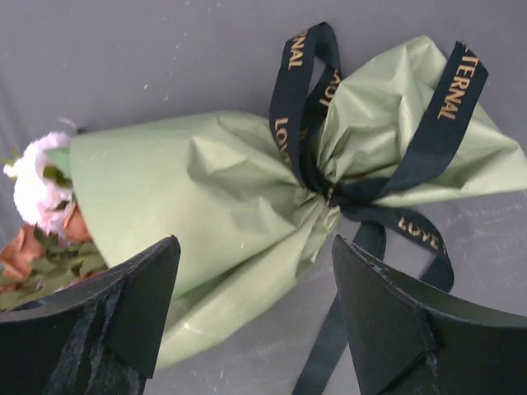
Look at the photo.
- the rust rose at <17, 257> horizontal side vs hand: left
- the black ribbon horizontal side vs hand: right
- the rust rose at <17, 257> offset from the gripper tips along pointing direction: 69 millimetres
